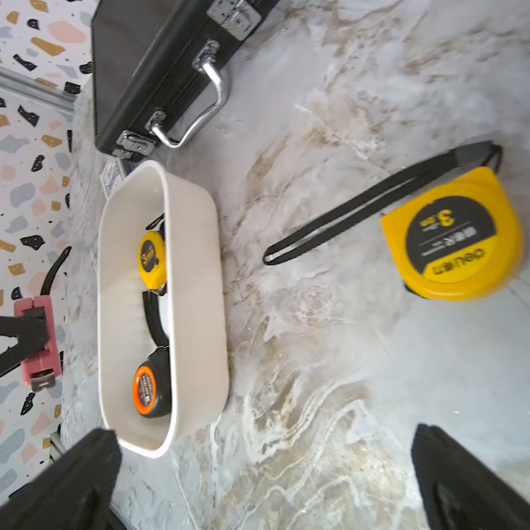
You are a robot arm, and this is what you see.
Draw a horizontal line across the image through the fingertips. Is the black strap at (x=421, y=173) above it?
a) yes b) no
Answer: a)
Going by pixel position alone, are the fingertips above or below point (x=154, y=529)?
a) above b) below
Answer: a)
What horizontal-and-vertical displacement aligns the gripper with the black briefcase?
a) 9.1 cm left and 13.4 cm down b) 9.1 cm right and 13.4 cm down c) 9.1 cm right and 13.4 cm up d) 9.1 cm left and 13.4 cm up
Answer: d)
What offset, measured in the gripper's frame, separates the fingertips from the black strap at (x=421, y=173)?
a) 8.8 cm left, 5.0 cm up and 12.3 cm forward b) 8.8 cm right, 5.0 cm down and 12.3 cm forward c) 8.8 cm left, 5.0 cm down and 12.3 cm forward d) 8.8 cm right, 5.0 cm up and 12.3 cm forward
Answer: d)
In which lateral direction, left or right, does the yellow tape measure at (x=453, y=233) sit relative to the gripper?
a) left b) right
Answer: b)
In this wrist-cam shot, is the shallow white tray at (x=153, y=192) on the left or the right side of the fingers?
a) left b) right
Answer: a)
